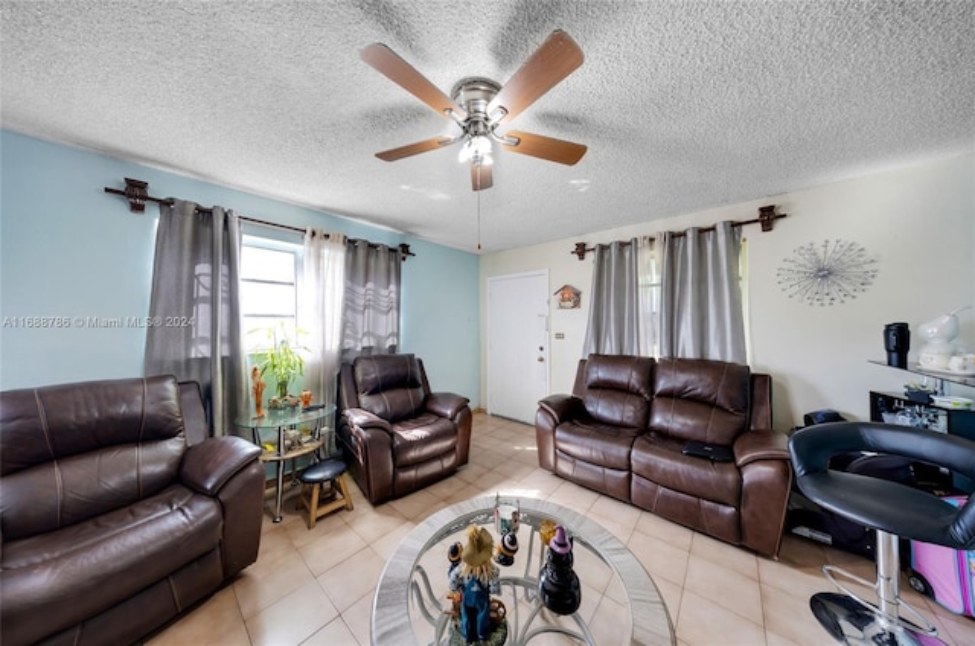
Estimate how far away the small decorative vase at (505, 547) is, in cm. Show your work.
Opposite edges: (512, 532), (501, 565)
Physical size ≈ 14.8 cm
Apparent size = √((512 − 501)² + (565 − 532)²) = 35 px
Focal length ≈ 310 px
Distance from the camera = focal length × physical size / apparent size = 310 × 14.8 / 35 = 131.1 cm
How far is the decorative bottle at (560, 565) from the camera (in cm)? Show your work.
Opposite edges: (560, 525), (560, 615)
Physical size ≈ 32.8 cm
Apparent size = 615 − 525 = 90 px
Distance from the camera = focal length × physical size / apparent size = 310 × 32.8 / 90 = 113.0 cm
